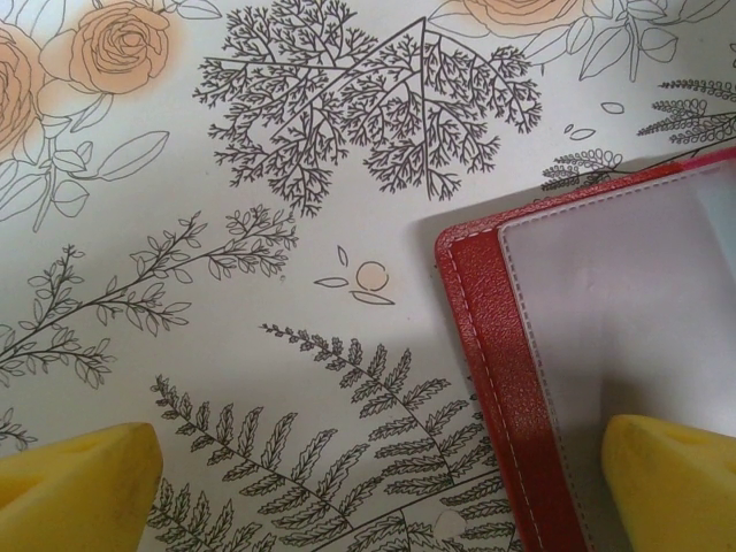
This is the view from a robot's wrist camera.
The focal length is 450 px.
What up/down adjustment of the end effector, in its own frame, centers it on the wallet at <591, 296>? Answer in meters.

You'd move 0.023 meters up.

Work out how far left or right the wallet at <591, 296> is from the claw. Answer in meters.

For the wallet at <591, 296>: 0.048 meters right.

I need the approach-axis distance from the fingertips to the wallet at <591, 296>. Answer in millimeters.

Around 21 millimeters to go.

